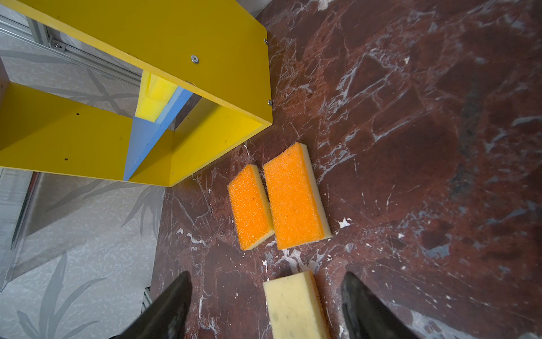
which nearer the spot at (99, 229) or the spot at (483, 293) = spot at (483, 293)
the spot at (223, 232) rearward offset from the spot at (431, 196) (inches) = 8.8
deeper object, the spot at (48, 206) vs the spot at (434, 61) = spot at (48, 206)
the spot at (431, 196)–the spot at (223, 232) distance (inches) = 12.9
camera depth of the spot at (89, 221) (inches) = 25.0
